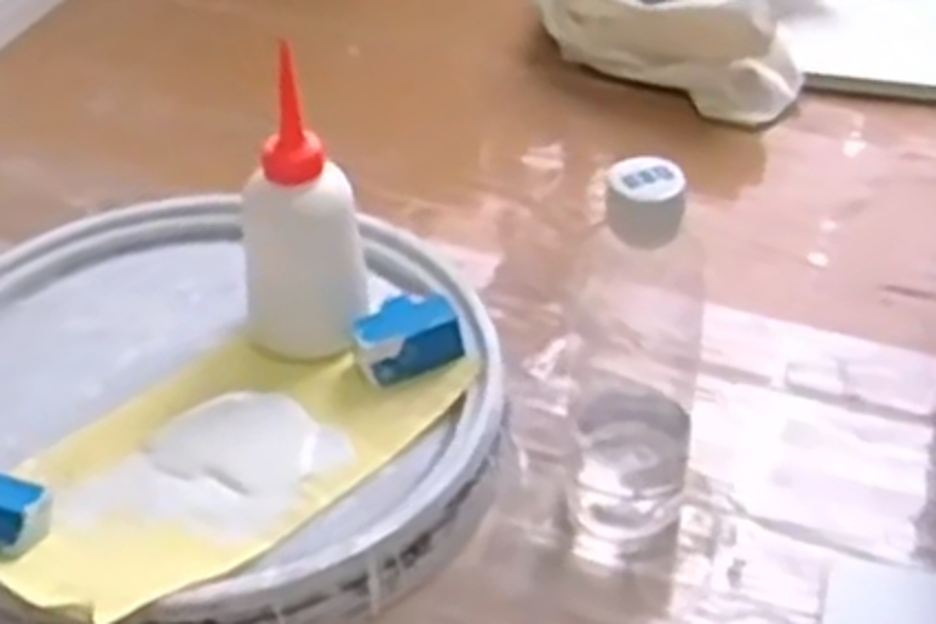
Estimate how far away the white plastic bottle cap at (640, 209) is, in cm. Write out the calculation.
Opposite edges: (645, 156), (645, 250)
Real span ≈ 3.8 cm
Span in pixels = 250 - 156 = 94 px
Focal length ≈ 1510 px
Depth = focal length · real span / span in pixels = 1510 · 3.8 / 94 = 61.0 cm
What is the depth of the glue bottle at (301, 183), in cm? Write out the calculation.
Opposite edges: (285, 41), (301, 362)
Real span ≈ 15.8 cm
Span in pixels = √((301 - 285)² + (362 - 41)²) = 321 px
Depth = focal length · real span / span in pixels = 1510 · 15.8 / 321 = 74.3 cm
